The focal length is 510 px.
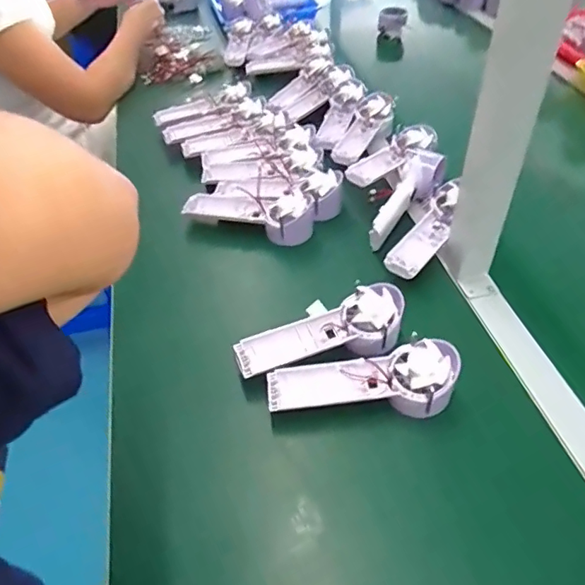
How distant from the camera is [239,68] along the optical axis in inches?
39.69

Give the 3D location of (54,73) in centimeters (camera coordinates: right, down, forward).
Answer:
(-41.7, -38.2, 89.0)

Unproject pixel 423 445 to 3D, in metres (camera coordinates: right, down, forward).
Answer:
(0.131, 0.153, 0.508)

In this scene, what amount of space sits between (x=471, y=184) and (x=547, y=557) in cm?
36.1

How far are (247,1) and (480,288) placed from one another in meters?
0.957

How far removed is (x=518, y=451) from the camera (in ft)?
1.596

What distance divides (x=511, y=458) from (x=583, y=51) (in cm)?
86.0

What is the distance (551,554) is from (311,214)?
0.430 meters

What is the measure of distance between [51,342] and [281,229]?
1.336 ft

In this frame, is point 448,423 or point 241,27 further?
point 241,27

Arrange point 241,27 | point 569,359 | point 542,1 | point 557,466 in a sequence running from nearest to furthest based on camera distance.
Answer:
point 542,1, point 557,466, point 569,359, point 241,27

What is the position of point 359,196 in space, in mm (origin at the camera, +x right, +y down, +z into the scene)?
(92, -133, 704)

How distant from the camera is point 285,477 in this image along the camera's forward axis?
50.9 centimetres

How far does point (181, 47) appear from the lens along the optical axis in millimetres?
1102

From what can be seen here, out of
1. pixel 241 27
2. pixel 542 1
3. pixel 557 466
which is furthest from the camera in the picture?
pixel 241 27

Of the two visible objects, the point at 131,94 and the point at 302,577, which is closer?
the point at 302,577

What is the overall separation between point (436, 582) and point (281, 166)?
0.535 m

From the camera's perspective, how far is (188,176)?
0.758 metres

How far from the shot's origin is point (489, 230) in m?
0.560

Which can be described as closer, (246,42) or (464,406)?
(464,406)

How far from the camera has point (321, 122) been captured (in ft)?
2.666

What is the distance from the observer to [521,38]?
433 mm

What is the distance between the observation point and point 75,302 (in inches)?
10.85
